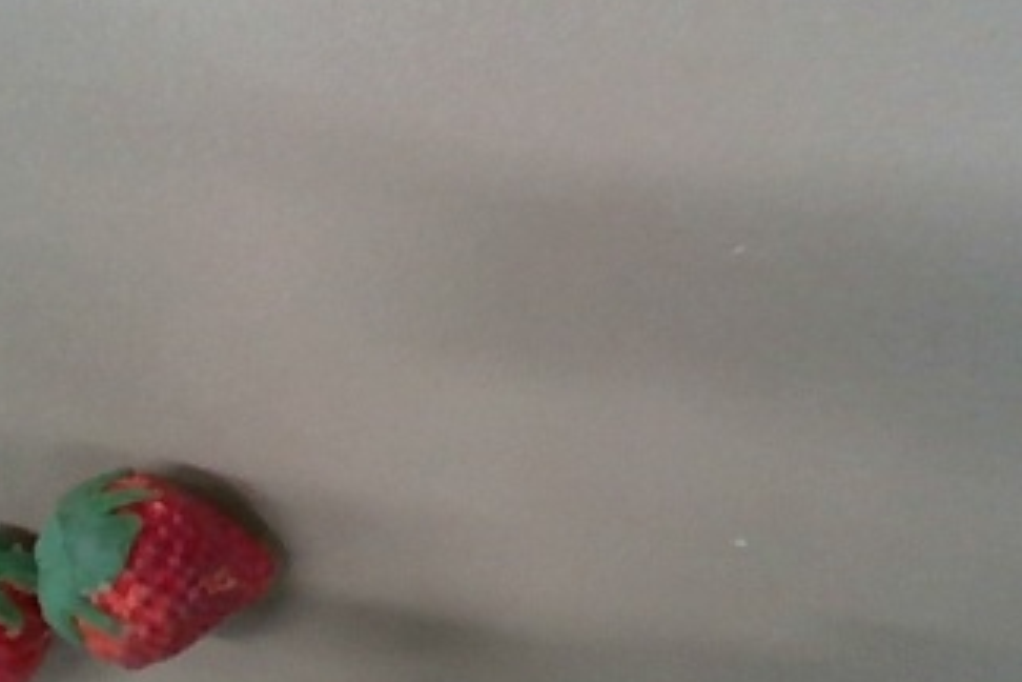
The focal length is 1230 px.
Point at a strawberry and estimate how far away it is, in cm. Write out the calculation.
Pixel: (143, 563)
Edge pixels: (52, 520), (226, 617)
Span in pixels = sqrt((226 - 52)^2 + (617 - 520)^2) = 199 px
Real span ≈ 3.3 cm
Distance = focal length * real span / span in pixels = 1230 * 3.3 / 199 = 20.4 cm
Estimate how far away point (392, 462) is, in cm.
21.1
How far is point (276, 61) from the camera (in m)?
0.196
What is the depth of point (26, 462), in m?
0.219
